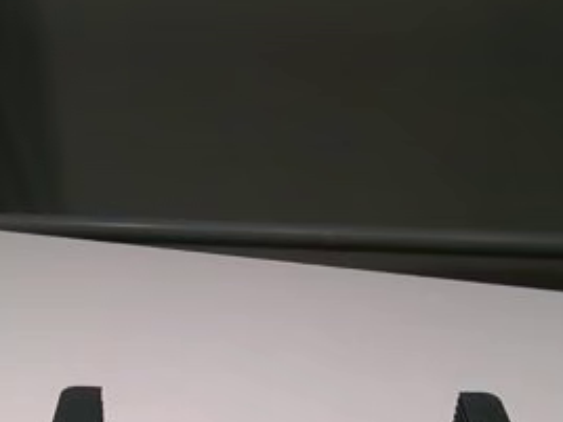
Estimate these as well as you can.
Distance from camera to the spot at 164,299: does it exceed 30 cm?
Yes

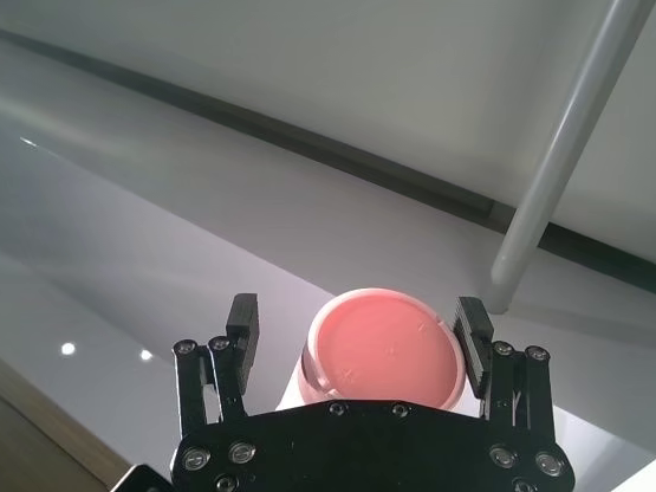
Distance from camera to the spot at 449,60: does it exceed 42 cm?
Yes

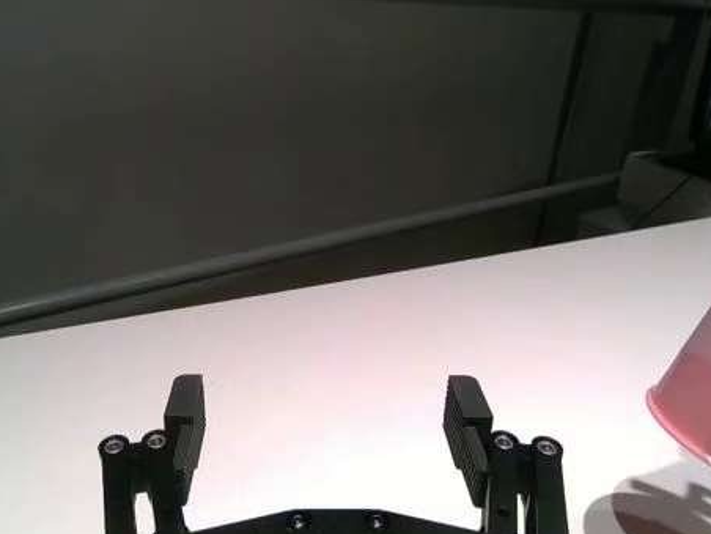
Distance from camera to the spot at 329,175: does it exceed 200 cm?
No

